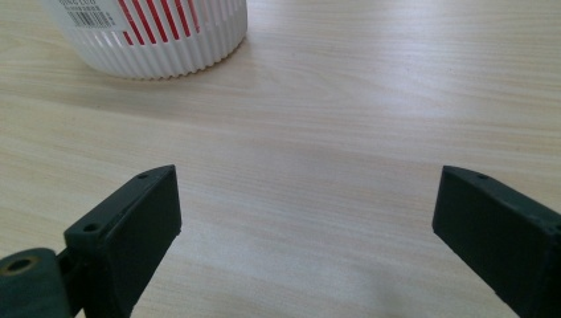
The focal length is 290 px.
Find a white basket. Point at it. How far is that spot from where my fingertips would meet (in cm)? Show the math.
Where the fingertips would meet: at (302, 175), depth ~ 11.2 cm
White basket: at (140, 39), depth ~ 19.2 cm
Forward = object depth - fingertip depth = 19.2 - 11.2 = 8.0 cm
Right of the fingertips ~ -10.2 cm
Down from the fingertips ~ -8.7 cm
Total distance = sqrt(forward**2 + right**2 + down**2) = sqrt(8.0**2 + (-10.2)**2 + (-8.7)**2) = 15.6 cm
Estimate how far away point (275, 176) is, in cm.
16.0
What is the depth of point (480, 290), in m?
0.12
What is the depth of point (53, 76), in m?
0.24
